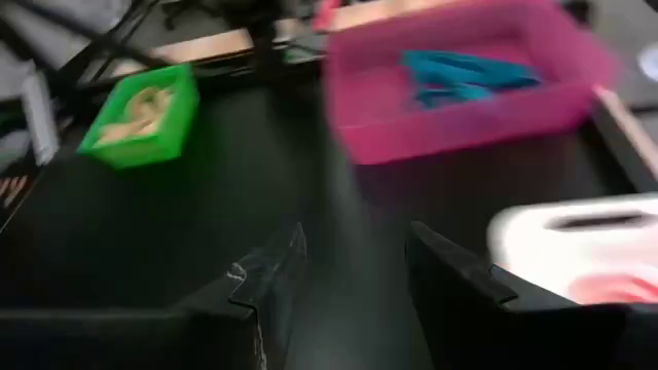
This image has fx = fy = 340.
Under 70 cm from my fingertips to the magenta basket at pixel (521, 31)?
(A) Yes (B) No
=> A
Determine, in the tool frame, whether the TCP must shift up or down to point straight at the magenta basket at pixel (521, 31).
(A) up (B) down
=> A
